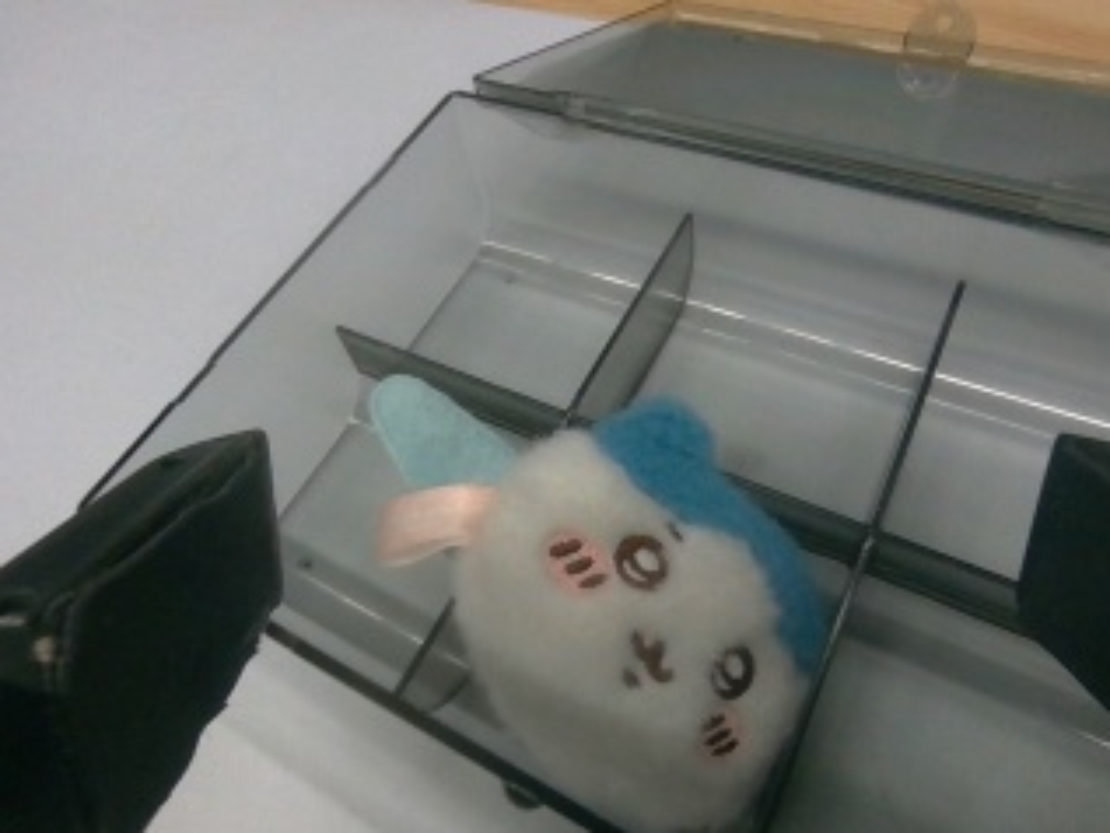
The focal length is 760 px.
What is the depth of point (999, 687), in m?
0.133
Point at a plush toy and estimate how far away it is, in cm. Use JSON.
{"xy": [646, 621], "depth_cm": 10.9}
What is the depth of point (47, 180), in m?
0.268
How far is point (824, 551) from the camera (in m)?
0.138
